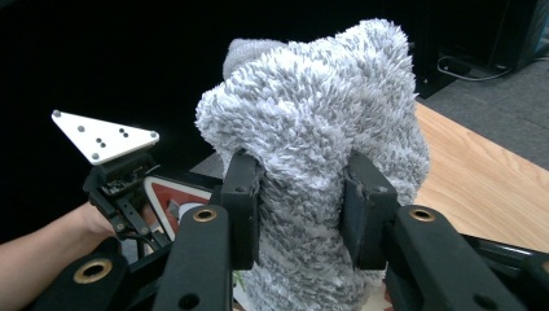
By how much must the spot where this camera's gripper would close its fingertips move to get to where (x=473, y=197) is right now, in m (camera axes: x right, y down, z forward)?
(0.278, 0.054, 0.289)

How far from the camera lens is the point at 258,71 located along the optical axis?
0.275ft

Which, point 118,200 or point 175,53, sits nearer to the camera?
point 118,200

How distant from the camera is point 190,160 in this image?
1.39 meters

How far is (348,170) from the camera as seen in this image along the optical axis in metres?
0.09

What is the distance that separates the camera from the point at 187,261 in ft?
0.18

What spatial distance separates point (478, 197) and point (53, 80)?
1.20 m

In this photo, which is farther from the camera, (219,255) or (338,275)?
(338,275)

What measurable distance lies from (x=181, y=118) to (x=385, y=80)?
122.4cm

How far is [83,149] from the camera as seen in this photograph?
0.24 meters

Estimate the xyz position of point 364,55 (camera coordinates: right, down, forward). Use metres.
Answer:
(0.027, -0.030, 0.085)

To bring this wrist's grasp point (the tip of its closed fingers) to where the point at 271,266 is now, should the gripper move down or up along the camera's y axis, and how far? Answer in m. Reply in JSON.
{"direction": "down", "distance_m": 0.032}

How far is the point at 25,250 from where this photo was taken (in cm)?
36.7

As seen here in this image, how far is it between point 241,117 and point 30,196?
1427 mm

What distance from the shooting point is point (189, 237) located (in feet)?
0.20

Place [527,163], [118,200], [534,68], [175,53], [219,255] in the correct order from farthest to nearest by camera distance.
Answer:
1. [534,68]
2. [175,53]
3. [527,163]
4. [118,200]
5. [219,255]

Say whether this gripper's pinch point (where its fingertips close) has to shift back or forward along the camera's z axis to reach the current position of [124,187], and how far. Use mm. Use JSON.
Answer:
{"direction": "forward", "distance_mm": 158}

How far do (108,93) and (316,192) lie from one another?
3.802 ft

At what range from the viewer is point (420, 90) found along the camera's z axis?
143.3 centimetres

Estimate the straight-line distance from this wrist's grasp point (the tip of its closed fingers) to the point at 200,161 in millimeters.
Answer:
1370

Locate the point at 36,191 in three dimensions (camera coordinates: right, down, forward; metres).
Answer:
(-0.949, 0.144, 1.119)

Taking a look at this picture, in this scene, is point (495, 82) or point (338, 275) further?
point (495, 82)

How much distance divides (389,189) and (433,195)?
16.29 inches

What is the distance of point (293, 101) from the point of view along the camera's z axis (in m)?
0.08

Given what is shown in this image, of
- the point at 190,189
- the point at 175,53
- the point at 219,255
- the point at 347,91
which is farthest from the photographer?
the point at 175,53

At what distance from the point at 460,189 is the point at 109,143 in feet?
1.50

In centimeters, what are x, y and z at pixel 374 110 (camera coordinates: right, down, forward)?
(3.2, -1.4, 9.0)
